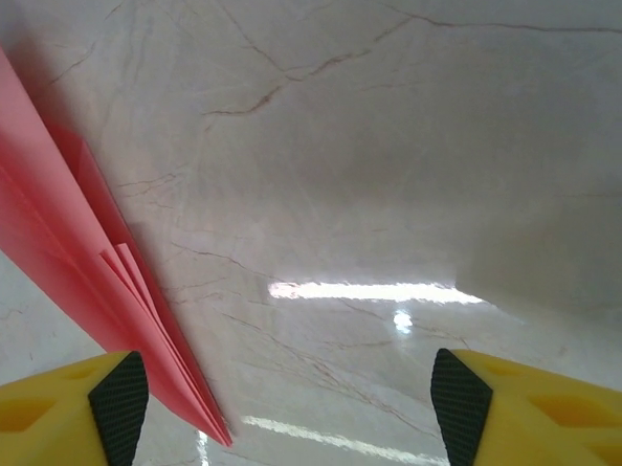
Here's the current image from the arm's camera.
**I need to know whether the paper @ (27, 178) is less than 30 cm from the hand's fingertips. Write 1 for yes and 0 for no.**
1

